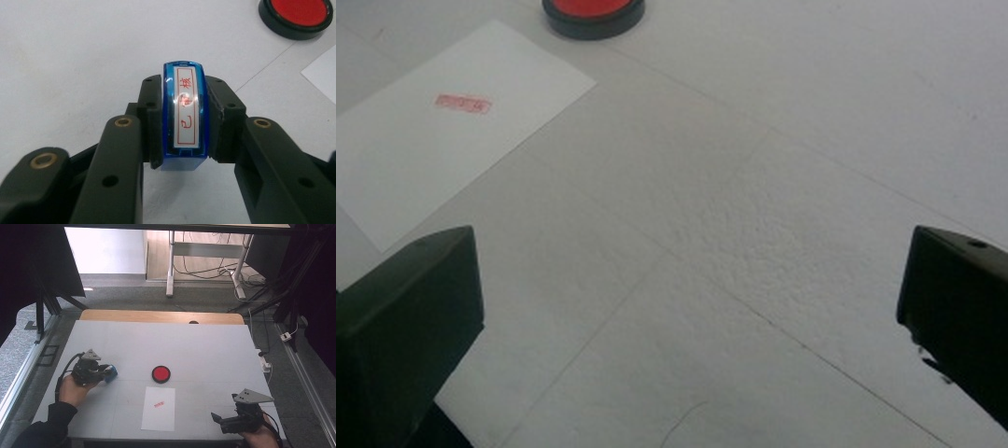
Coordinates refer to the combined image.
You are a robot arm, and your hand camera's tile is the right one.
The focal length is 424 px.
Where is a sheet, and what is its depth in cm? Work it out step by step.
Pixel: (447, 123)
Opposite edges: (336, 199), (533, 44)
Apparent size = sqrt((533 - 336)**2 + (199 - 44)**2) = 251 px
True size ~ 14.6 cm
Distance = focal length * true size / apparent size = 424 * 14.6 / 251 = 24.7 cm
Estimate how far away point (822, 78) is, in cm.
24.5
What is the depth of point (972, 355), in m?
0.07
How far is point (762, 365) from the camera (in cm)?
16.5
